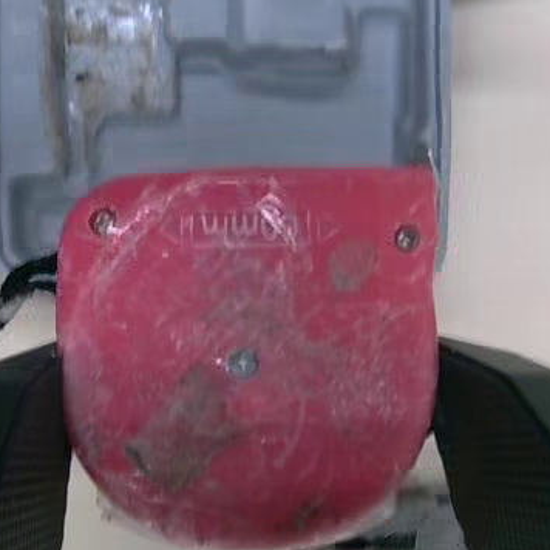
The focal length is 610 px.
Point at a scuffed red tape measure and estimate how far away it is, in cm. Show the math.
Location: (246, 326)
Endpoints: (246, 170), (250, 547)
Size in the image = sqrt((250 - 246)**2 + (547 - 170)**2) = 377 px
Physical size ~ 5.6 cm
Distance from the camera = focal length * physical size / size in the image = 610 * 5.6 / 377 = 9.1 cm
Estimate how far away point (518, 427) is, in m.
0.07
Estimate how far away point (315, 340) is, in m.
0.09
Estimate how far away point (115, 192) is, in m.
0.09
